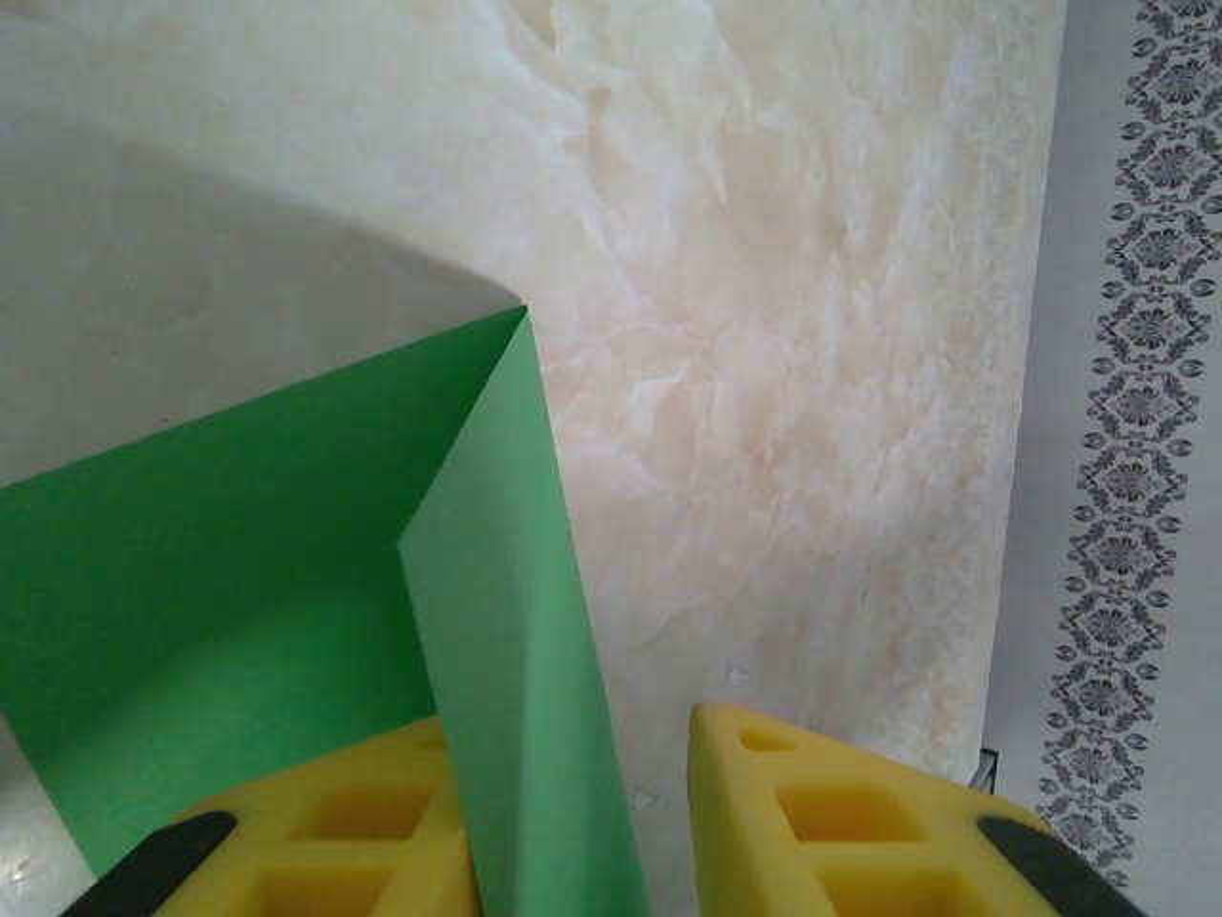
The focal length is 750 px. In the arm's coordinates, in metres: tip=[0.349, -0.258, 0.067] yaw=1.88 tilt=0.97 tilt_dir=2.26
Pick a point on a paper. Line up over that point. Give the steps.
Paper: pixel (230, 593)
Going straight down, the gripper lands at: (357, 646)
Error right in the image ≈ -0.021 m
Error up in the image ≈ 0.014 m
Image right, in the arm's axes = (cos(yaw), sin(yaw)) = (cos(1.88), sin(1.88)) = (-0.304, 0.953)
Image up, in the arm's axes = (-sin(yaw), cos(yaw)) = (-0.953, -0.304)
Move = error right * image right + error up * image up = -0.021 * (-0.304, 0.953) + 0.014 * (-0.953, -0.304) = (-0.007, -0.024) m
New position = tip + move = (0.349, -0.258) + (-0.007, -0.024) = (0.342, -0.282) m
Length of the move = sqrt((-0.007)^2 + (-0.024)^2) = 0.025 m
Lined up before the move (within 0.02 m)? 0.025 >= 0.02, so no
